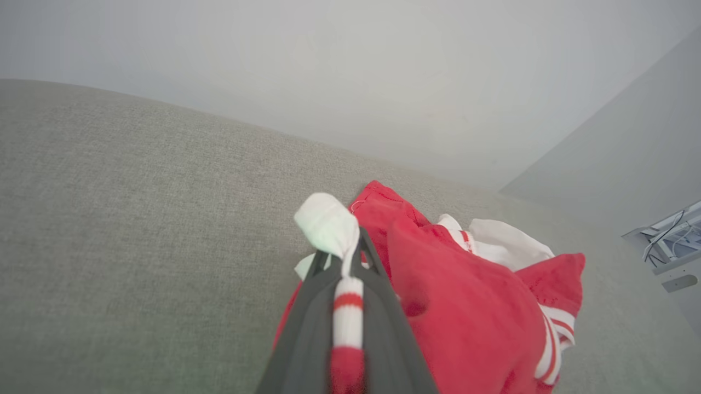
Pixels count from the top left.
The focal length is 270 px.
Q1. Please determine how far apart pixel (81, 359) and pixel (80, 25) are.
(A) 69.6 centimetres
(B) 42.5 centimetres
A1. B

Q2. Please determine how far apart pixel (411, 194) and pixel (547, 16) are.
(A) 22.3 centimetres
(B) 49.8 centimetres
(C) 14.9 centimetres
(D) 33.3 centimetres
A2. D

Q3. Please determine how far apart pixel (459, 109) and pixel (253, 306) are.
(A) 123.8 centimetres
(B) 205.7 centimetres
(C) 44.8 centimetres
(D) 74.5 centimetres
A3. C

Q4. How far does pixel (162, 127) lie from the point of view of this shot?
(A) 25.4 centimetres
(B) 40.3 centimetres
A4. A

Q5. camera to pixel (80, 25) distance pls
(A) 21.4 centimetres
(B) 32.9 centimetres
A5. B

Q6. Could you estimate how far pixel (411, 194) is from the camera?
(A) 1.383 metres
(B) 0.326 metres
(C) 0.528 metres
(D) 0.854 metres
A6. B

